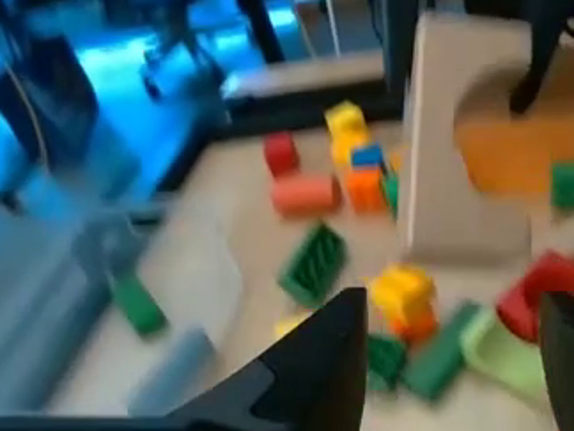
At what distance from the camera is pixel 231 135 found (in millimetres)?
705

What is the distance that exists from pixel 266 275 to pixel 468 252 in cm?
37.7

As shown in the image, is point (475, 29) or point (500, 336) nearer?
point (475, 29)

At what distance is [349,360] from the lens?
0.08 m

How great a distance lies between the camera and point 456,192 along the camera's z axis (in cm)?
13.4

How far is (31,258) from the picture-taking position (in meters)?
2.43

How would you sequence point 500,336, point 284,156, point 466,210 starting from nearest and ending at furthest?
point 466,210, point 500,336, point 284,156

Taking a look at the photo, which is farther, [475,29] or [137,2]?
[137,2]

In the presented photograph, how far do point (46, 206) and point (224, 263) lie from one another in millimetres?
2493

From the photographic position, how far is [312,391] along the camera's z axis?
6.8 centimetres

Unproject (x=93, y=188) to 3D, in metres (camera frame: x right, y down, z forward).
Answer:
(-0.867, -0.121, 2.808)

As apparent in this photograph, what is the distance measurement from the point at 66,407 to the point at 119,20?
10.585 ft

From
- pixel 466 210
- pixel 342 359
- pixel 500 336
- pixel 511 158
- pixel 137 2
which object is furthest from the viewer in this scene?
pixel 137 2

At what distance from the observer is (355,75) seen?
715 mm

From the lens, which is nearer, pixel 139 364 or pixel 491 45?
pixel 491 45

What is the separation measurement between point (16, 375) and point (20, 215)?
2.48 metres

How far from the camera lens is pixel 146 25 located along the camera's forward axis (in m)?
3.37

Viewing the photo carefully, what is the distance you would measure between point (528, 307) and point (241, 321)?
0.741 ft

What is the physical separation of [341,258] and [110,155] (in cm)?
270.5

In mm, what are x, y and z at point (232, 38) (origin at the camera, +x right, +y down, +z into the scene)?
(-296, -1017, 3398)

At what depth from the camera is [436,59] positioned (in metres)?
0.14

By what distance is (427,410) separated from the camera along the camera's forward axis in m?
0.35

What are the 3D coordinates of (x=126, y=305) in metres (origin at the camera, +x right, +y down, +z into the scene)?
(-0.130, 0.075, 0.505)
